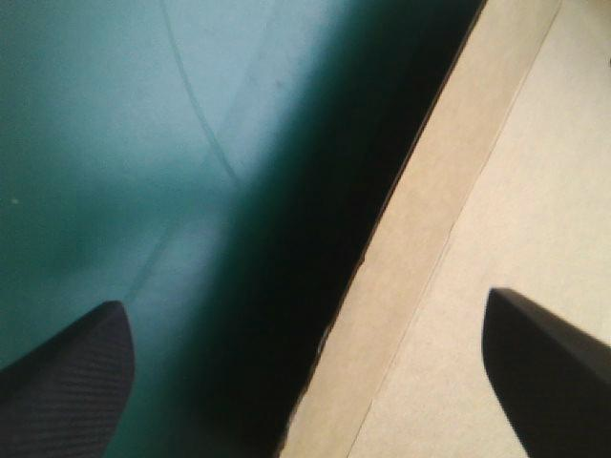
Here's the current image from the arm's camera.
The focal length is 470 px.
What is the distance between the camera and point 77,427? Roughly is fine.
That's 9 cm.
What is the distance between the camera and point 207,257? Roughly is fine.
That's 19 cm.
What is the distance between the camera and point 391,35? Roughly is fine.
That's 21 cm.
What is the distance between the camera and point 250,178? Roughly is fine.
That's 19 cm.
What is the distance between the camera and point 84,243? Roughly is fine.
That's 16 cm.
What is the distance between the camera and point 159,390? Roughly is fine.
That's 19 cm.
